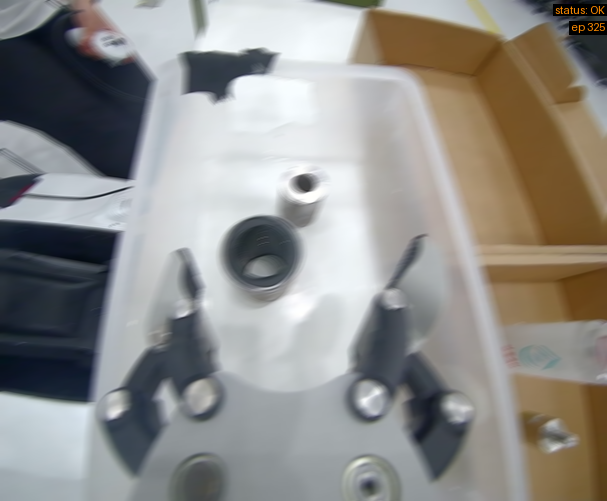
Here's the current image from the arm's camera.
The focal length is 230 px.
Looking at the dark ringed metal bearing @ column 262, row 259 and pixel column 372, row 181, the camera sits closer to the dark ringed metal bearing @ column 262, row 259.
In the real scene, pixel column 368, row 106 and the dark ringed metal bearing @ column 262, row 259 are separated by 164 millimetres, point to point.
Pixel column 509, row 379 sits 103 millimetres from the camera.
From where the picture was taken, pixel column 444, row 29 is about 272 millimetres away.
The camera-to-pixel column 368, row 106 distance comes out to 193 millimetres.
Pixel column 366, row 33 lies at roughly 255 millimetres from the camera.
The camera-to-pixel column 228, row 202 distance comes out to 225 millimetres.
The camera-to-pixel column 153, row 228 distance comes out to 142 millimetres.
